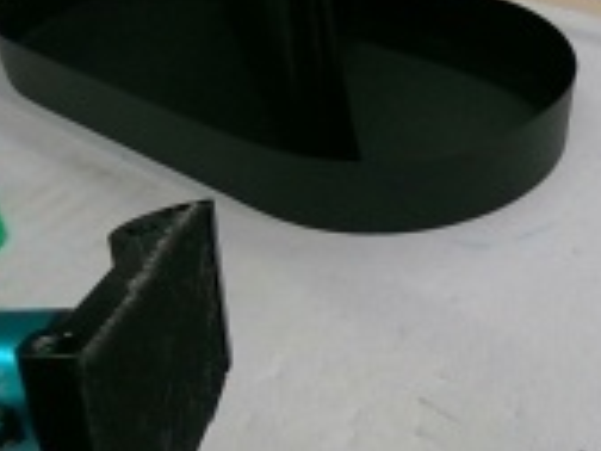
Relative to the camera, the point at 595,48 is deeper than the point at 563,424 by eighteen centimetres.
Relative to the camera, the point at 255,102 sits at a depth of thirty-six centimetres.
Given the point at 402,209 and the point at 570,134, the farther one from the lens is the point at 570,134.
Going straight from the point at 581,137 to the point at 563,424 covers fifteen centimetres.
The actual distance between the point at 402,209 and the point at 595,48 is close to eighteen centimetres.
